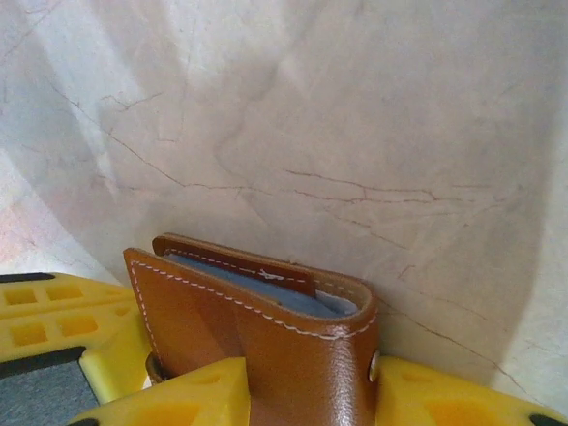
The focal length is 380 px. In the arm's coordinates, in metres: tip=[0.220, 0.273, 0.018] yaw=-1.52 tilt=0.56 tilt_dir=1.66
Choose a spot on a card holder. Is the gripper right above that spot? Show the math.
Card holder: at (242, 319)
Spot straight below the gripper: (311, 377)
Offset right in the picture ~ -0.012 m
Offset up in the picture ~ 0.019 m
Picture right, in the arm's axes = (cos(yaw), sin(yaw)) = (cos(-1.52), sin(-1.52)) = (0.051, -0.999)
Picture up, in the arm's axes = (-sin(yaw), cos(yaw)) = (0.999, 0.051)
Move = offset right * picture right + offset up * picture up = -0.012 * (0.051, -0.999) + 0.019 * (0.999, 0.051) = (0.018, 0.013) m
Goal = tip + move = (0.220, 0.273) + (0.018, 0.013) = (0.238, 0.286) m
Distance to move = sqrt(0.018**2 + 0.013**2) = 0.022 m
Lined up (within 0.02 m)? 0.022 >= 0.02, so no
